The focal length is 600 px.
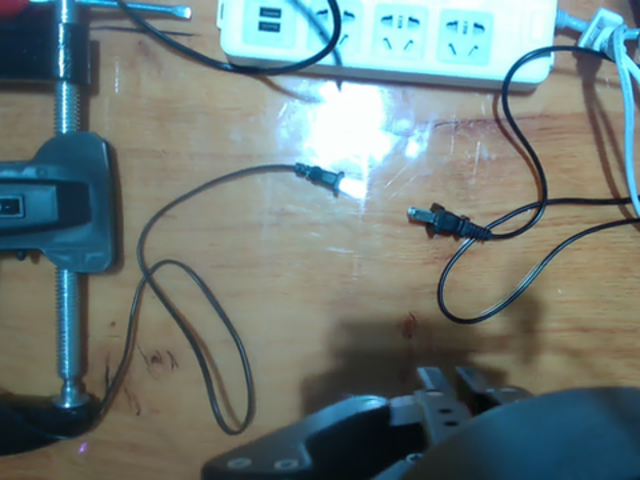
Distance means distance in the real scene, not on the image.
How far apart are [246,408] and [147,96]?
23.3 cm

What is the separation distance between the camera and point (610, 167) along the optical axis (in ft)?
1.37

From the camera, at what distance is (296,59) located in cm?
39.5

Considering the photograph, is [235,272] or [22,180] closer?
[22,180]

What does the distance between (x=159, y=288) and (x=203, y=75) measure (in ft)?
0.51

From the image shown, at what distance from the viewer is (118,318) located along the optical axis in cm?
44.0

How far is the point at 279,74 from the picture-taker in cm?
41.3

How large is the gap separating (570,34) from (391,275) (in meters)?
0.21

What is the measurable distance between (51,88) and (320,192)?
20.2 centimetres

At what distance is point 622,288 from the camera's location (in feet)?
1.38

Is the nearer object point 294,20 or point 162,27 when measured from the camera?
point 294,20

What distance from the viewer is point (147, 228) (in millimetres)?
433

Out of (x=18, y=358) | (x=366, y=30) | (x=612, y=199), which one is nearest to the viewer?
(x=366, y=30)

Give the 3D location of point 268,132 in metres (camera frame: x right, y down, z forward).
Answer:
(-0.036, -0.076, 0.427)

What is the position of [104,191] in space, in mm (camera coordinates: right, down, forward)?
(-143, -32, 409)

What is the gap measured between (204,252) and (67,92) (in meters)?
0.14

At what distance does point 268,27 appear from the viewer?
15.52 inches

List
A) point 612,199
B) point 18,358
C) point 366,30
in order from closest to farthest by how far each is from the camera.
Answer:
point 366,30 < point 612,199 < point 18,358

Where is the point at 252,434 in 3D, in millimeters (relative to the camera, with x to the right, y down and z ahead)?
(-49, 141, 440)

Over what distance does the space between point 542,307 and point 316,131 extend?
20.3cm

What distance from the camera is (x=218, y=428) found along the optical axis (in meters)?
0.44

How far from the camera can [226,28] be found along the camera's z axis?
0.40 meters
